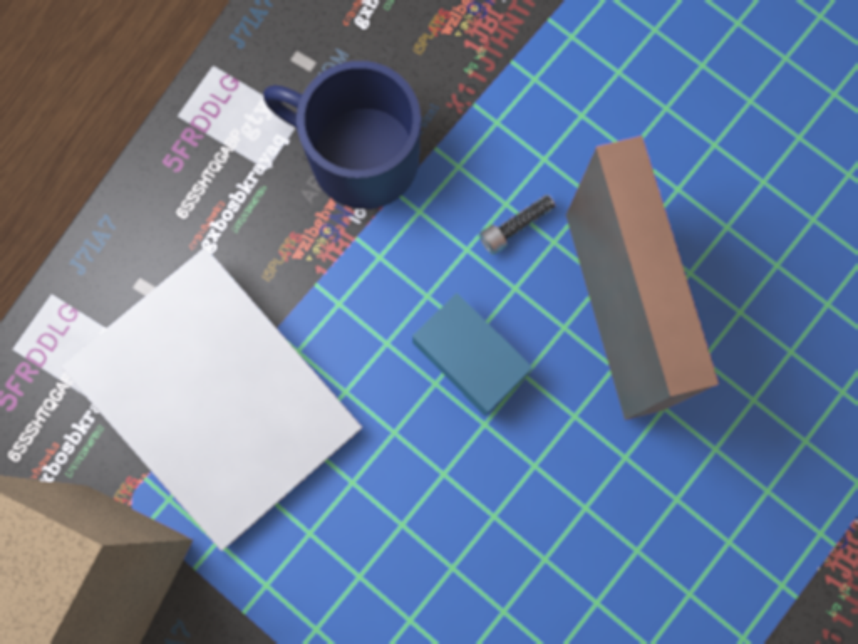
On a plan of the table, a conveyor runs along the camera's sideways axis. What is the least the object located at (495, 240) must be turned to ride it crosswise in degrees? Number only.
55
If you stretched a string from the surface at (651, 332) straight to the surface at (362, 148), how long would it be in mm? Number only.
260
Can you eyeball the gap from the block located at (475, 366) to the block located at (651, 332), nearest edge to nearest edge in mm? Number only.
55
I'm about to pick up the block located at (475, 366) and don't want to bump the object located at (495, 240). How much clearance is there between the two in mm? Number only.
41
